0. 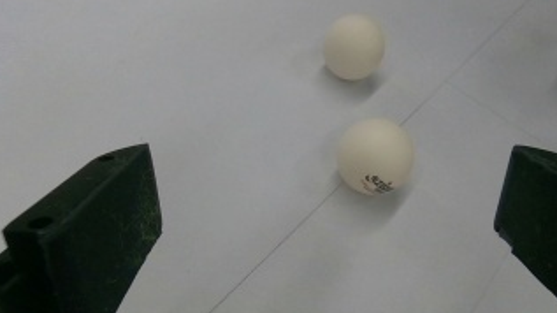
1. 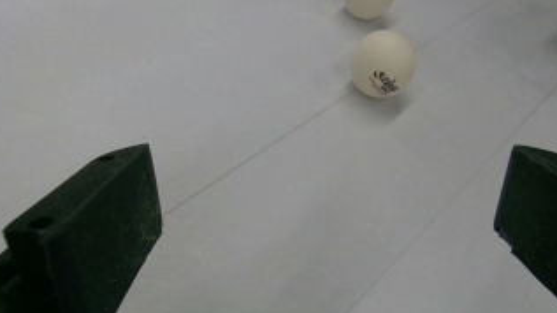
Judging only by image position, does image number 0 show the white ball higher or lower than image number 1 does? Lower.
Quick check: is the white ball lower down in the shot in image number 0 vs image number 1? Yes.
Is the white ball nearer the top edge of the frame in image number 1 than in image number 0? Yes.
